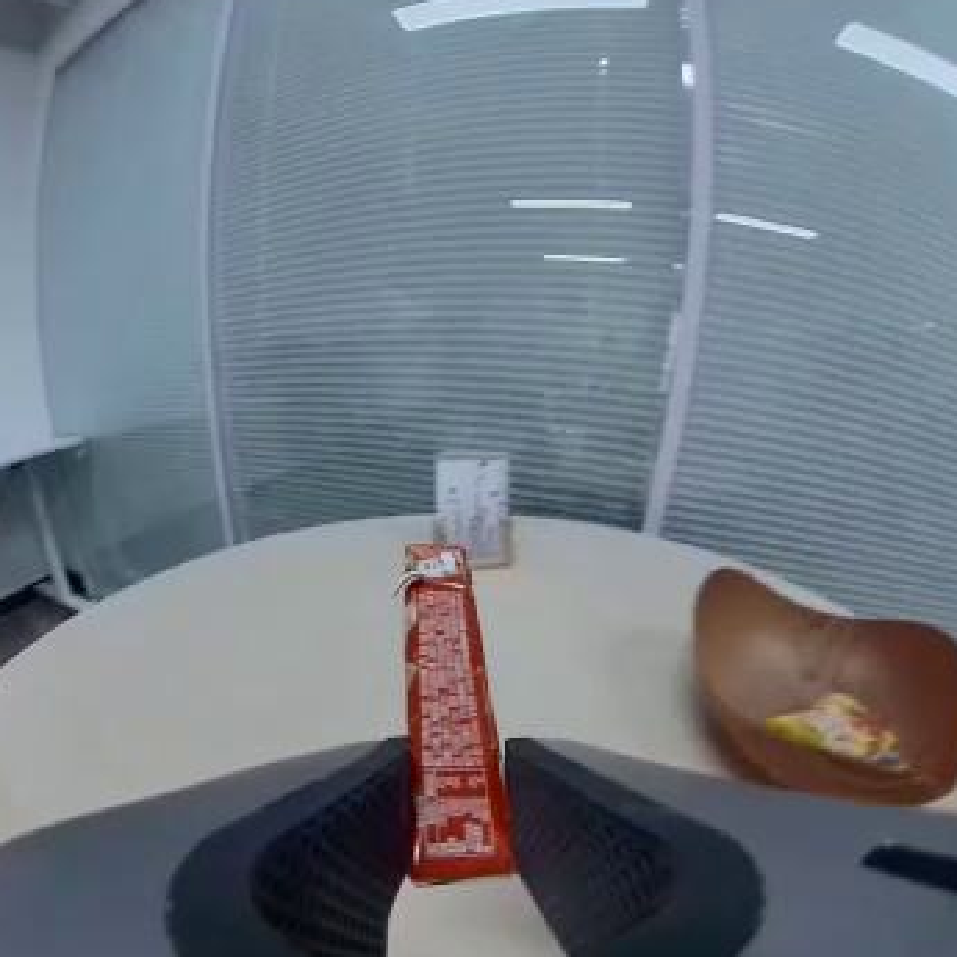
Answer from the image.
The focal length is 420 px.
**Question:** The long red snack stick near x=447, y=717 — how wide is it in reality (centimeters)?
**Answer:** 2.3 cm

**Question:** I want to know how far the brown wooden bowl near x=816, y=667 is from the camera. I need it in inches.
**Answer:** 12.0 in

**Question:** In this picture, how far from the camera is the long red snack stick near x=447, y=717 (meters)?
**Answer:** 0.111 m

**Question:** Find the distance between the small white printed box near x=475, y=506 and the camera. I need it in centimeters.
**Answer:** 52.4 cm

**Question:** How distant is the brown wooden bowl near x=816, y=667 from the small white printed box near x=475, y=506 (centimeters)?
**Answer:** 40.7 cm

